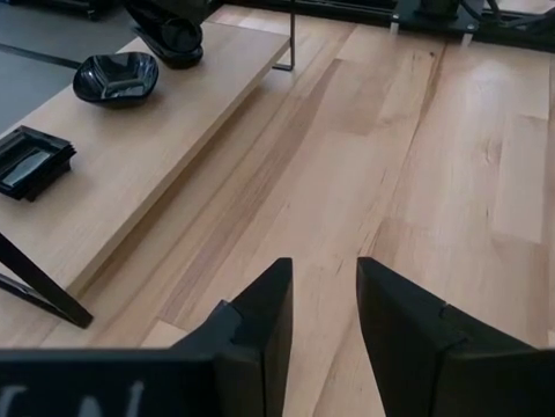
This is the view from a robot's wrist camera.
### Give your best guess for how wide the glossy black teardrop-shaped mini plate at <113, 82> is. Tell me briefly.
About 3.4 inches, judging by the image.

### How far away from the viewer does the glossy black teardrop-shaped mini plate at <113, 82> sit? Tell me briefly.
15.0 inches, roughly.

